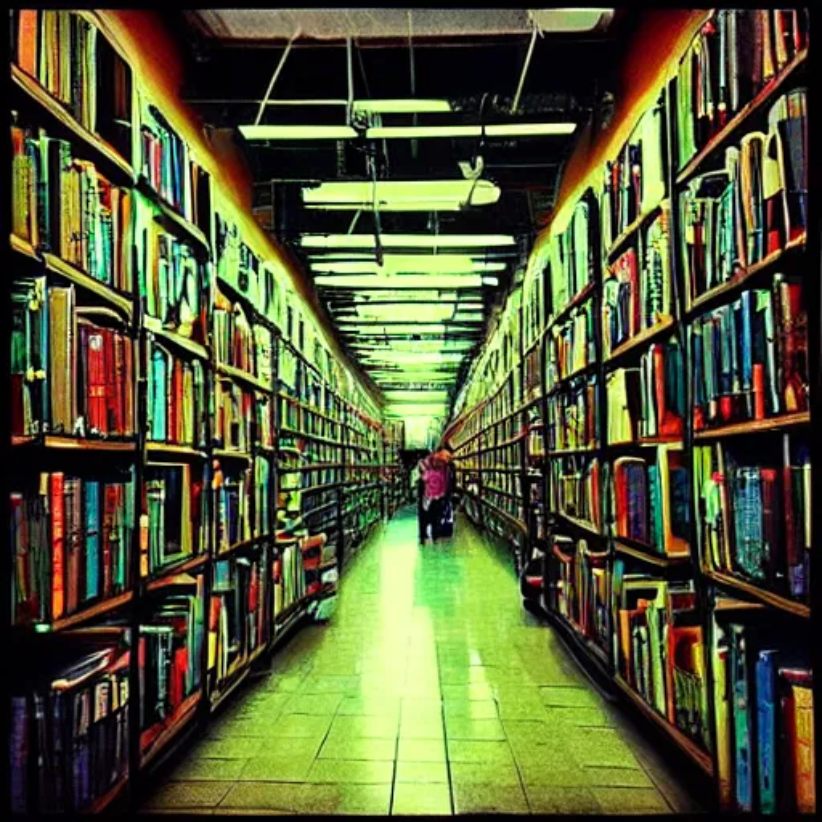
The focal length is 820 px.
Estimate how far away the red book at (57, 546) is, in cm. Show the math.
Endpoints: (57, 472), (57, 619)
Real size ≈ 34.5 cm
Size in pixels = 619 - 472 = 147 px
Distance = focal length × real size / size in pixels = 820 × 34.5 / 147 = 192.4 cm
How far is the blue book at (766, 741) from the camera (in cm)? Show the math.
Endpoints: (765, 650), (765, 813)
Real size ≈ 38.9 cm
Size in pixels = 813 - 650 = 163 px
Distance = focal length × real size / size in pixels = 820 × 38.9 / 163 = 195.7 cm
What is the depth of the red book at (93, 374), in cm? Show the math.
Endpoints: (93, 326), (97, 435)
Real size ≈ 28.8 cm
Size in pixels = √((97 - 93)² + (435 - 326)²) = 109 px
Distance = focal length × real size / size in pixels = 820 × 28.8 / 109 = 216.7 cm
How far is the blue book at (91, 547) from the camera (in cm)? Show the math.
Endpoints: (92, 481), (91, 599)
Real size ≈ 30.5 cm
Size in pixels = √((92 - 91)² + (599 - 481)²) = 118 px
Distance = focal length × real size / size in pixels = 820 × 30.5 / 118 = 211.9 cm
